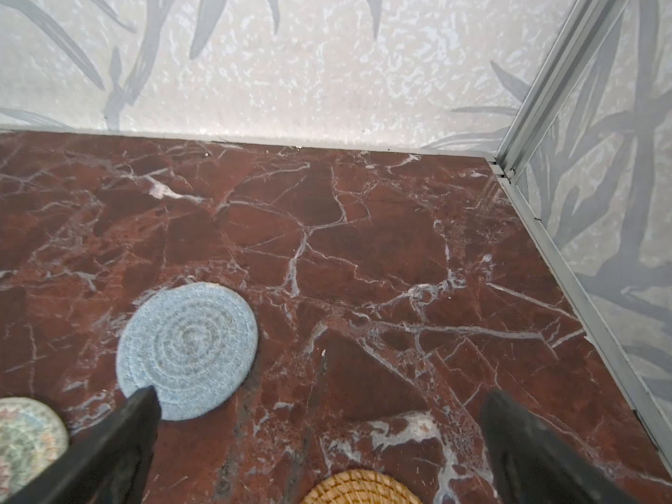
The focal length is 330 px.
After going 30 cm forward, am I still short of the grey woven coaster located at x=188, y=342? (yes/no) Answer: no
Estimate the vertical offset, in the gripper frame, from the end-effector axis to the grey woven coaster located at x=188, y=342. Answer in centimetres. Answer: down: 11.4
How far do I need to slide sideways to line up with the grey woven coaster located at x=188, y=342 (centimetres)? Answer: left: 9.9
